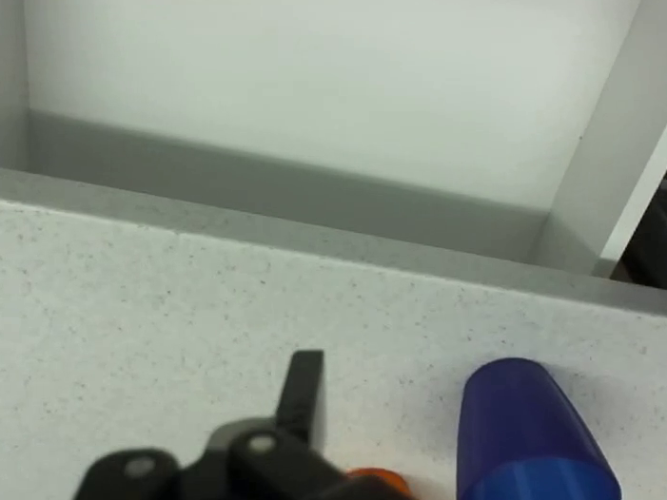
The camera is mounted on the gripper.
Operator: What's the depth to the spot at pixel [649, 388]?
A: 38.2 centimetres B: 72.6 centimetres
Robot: A: 38.2 centimetres
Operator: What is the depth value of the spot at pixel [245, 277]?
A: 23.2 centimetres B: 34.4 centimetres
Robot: B: 34.4 centimetres
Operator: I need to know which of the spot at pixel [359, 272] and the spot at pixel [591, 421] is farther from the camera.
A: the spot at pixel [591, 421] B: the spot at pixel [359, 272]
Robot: A: the spot at pixel [591, 421]
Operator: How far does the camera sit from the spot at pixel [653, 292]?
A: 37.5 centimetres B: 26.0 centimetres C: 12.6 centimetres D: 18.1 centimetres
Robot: A: 37.5 centimetres
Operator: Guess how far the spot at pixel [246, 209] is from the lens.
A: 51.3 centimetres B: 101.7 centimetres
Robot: A: 51.3 centimetres
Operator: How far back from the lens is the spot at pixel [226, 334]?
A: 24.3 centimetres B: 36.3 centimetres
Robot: B: 36.3 centimetres
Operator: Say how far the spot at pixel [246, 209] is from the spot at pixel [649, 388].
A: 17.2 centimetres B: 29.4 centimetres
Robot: B: 29.4 centimetres
